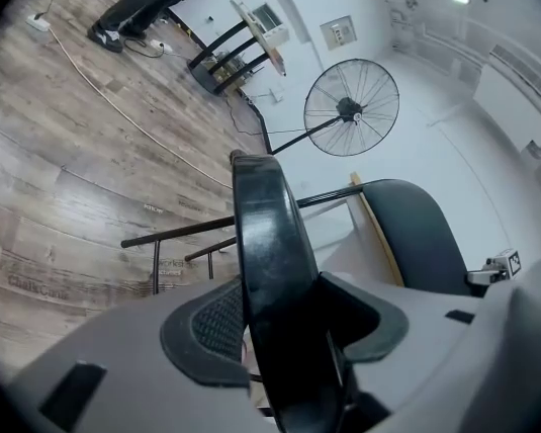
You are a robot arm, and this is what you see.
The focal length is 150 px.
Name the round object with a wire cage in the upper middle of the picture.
It is a large fan with a wire guard.
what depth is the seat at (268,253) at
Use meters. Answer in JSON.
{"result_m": 0.11}
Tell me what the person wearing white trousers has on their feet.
The trousers are dark; they're wearing dark shoes.
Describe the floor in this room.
Greyish-brown wood-look planks.
